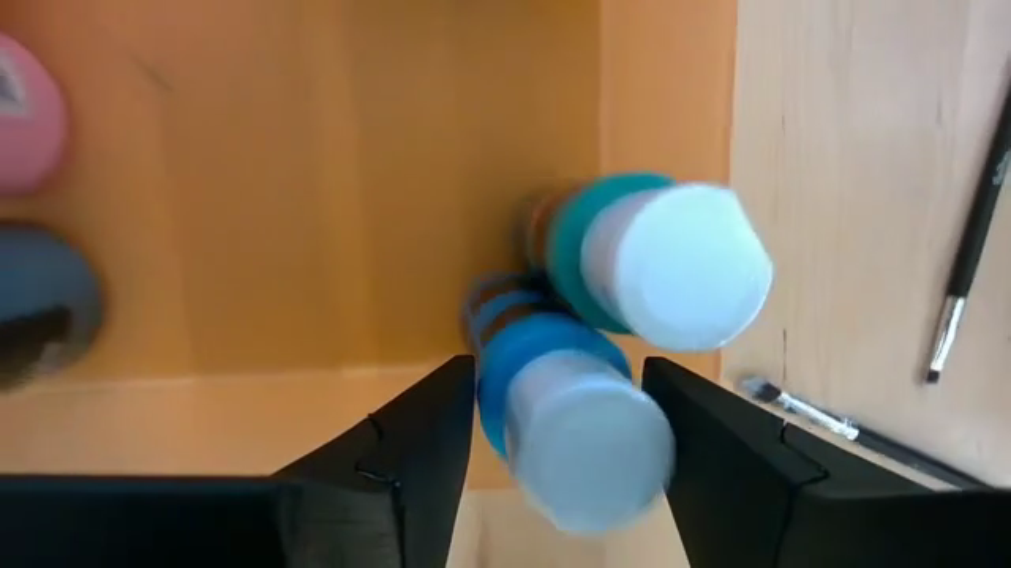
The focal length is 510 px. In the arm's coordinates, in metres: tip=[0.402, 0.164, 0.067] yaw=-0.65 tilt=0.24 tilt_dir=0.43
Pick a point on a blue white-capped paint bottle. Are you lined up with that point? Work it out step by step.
Blue white-capped paint bottle: pixel (572, 429)
Spot straight below the gripper: (557, 378)
Error right in the picture ≈ -0.003 m
Error up in the picture ≈ 0.001 m
Picture right, in the arm's axes = (cos(yaw), sin(yaw)) = (cos(-0.65), sin(-0.65)) = (0.796, -0.605)
Picture up, in the arm's axes = (-sin(yaw), cos(yaw)) = (0.605, 0.796)
Move = error right · picture right + error up · picture up = -0.003 · (0.796, -0.605) + 0.001 · (0.605, 0.796) = (-0.002, 0.003) m
Target = tip + move = (0.402, 0.164) + (-0.002, 0.003) = (0.400, 0.167) m
Distance to move = √((-0.002)² + 0.003²) = 0.004 m
Lined up (within 0.02 m)? 0.004 < 0.02, so yes
